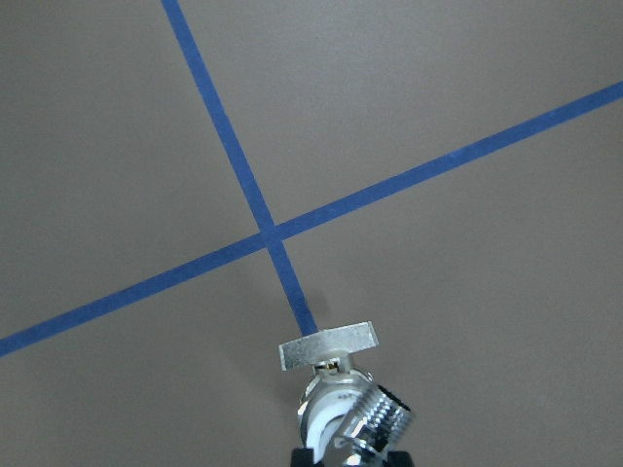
In camera coordinates, pixel (605,193) has a depth of 274 millimeters.
In the real scene, pixel (122,294) and pixel (193,101) are separated by 127 millimeters, point to point.
The depth at pixel (407,390) is 264 millimeters.
The depth at pixel (325,359) is 216 millimeters.
Pixel (325,359) lies at a distance from pixel (407,390) of about 76 millimeters.
